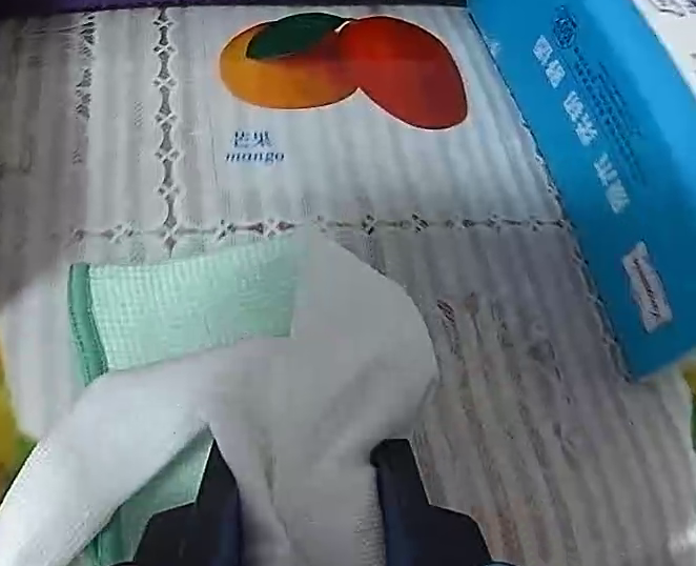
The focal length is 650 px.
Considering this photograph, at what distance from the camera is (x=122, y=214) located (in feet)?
0.530

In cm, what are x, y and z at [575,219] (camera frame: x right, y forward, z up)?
(7.1, 19.2, 2.0)

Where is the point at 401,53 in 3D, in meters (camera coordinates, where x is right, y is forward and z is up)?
(0.019, 0.215, 0.080)

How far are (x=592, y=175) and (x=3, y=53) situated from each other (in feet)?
0.611

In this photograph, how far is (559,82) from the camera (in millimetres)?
187

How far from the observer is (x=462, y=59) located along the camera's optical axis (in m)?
0.223

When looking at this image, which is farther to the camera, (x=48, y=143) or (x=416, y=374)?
(x=48, y=143)

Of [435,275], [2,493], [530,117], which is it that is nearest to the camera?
[2,493]

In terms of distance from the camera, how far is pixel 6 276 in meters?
0.146

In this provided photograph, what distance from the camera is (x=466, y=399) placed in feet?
0.527

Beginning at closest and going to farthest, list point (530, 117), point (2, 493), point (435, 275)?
point (2, 493) < point (435, 275) < point (530, 117)

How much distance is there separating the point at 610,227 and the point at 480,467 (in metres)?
0.079

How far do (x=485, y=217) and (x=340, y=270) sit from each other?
0.226 ft

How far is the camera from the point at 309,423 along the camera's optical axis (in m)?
0.110

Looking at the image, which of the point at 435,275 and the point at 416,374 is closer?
the point at 416,374

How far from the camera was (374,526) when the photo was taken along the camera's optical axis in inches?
4.12

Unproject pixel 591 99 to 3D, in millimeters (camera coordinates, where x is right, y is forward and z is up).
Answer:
(72, 175, 54)

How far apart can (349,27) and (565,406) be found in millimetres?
144

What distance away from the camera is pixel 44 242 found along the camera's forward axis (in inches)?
5.99

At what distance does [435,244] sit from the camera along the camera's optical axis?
18.1 centimetres

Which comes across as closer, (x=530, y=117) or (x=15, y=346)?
(x=15, y=346)
